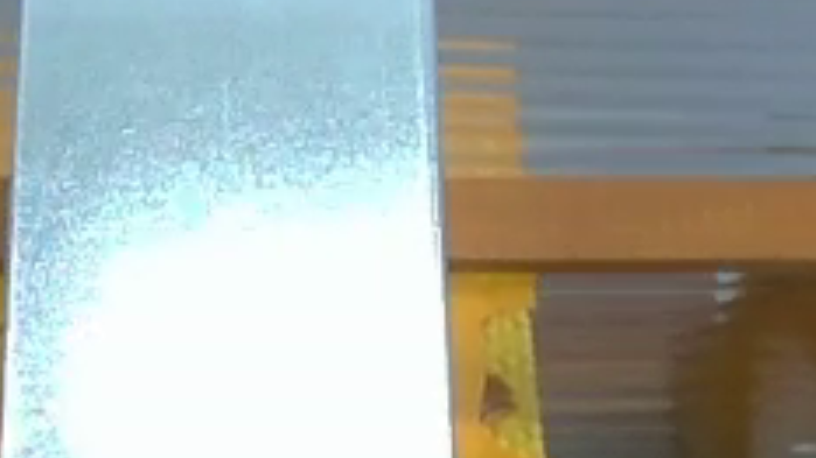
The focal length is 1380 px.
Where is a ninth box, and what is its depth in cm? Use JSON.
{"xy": [215, 180], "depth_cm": 12.1}
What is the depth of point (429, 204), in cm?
12.0
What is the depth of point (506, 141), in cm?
33.5
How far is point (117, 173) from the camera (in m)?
0.121
